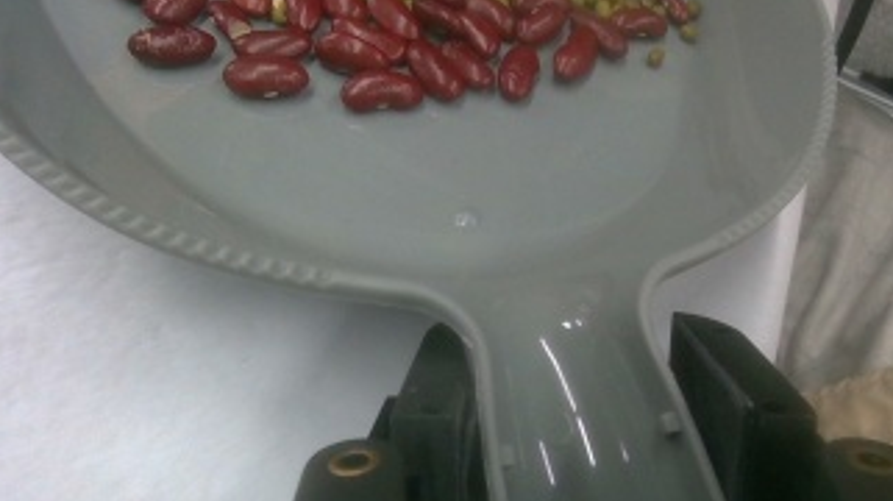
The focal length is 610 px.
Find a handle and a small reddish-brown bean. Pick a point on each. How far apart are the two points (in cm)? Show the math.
Handle: pixel (632, 494), depth ≈ 7.7 cm
Small reddish-brown bean: pixel (379, 90), depth ≈ 12.4 cm
Offset across the image ≈ 8.2 cm
Depth offset = 12.4 − 7.7 = 4.7 cm
Distance = √(offset across the image² + depth offset²) = √(8.2² + 4.7²) = 9.5 cm
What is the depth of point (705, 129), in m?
0.152
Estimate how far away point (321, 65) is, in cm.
12.7
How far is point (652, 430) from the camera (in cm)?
8.0
